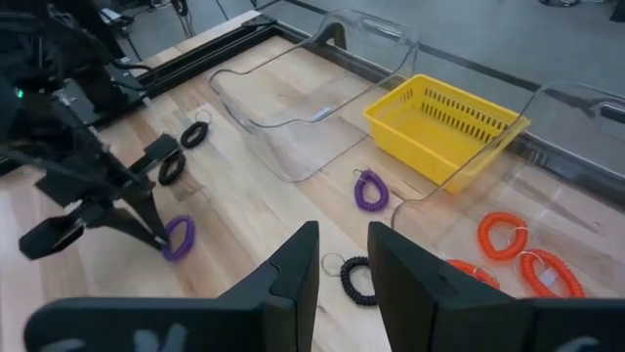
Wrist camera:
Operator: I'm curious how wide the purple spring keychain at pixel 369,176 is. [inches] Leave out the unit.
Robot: 1.5
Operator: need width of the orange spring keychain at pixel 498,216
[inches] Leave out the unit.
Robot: 1.8
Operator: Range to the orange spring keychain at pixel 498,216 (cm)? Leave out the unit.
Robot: 33.0
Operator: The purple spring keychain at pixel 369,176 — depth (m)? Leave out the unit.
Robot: 0.397
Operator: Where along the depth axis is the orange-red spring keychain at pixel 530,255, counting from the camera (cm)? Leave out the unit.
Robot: 29.8
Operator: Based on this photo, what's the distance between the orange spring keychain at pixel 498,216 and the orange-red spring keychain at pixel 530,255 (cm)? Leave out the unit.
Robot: 4.8
